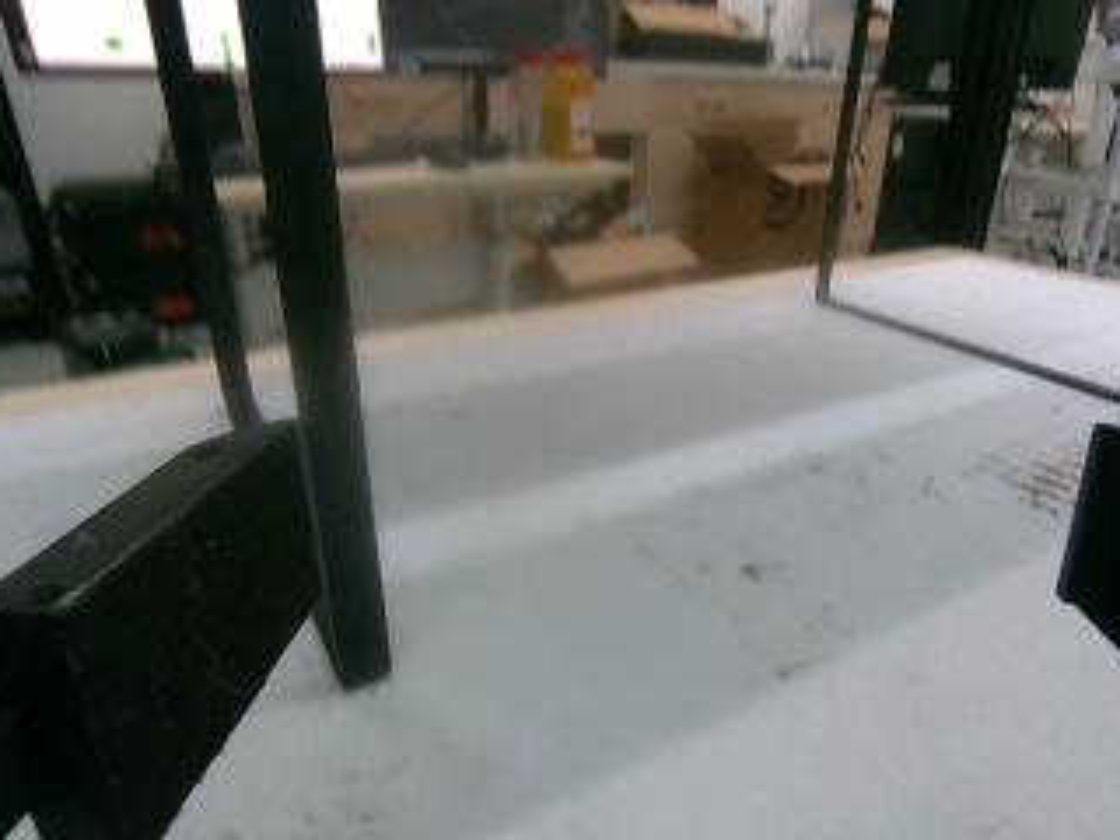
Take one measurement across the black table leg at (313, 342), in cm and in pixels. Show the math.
Real span ≈ 1.1 cm
Opposite edges: (289, 346), (351, 338)
Span in the image = √((351 − 289)² + (346 − 338)²) = 63 px
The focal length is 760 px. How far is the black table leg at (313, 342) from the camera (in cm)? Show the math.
Distance = focal length × real span / span in the image = 760 × 1.1 / 63 = 13.3 cm
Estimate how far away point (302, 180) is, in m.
0.131
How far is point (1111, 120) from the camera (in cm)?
245.9
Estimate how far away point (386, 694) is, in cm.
18.0
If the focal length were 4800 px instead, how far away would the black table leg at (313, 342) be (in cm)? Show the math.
Distance = focal length × real span / span in the image = 4800 × 1.1 / 63 = 83.8 cm
